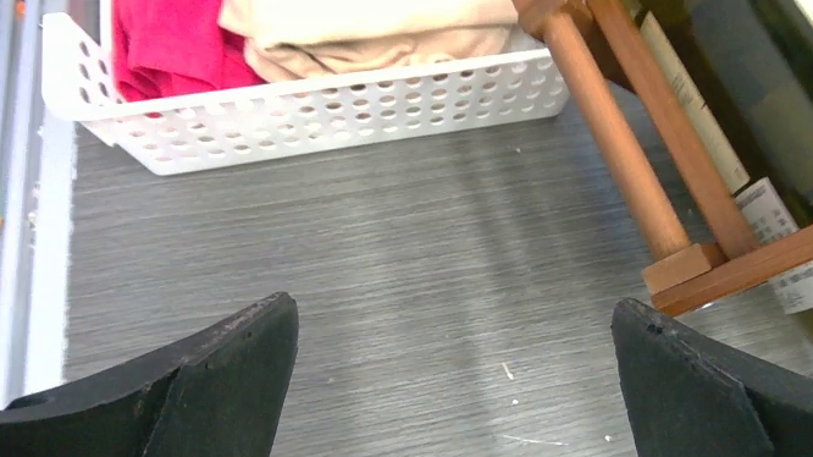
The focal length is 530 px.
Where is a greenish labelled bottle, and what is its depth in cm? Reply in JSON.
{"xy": [800, 104], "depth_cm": 17.2}
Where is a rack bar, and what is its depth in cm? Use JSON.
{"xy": [629, 153], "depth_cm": 17.5}
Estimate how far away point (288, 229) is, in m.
0.33
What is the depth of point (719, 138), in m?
0.19
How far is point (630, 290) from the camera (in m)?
0.33
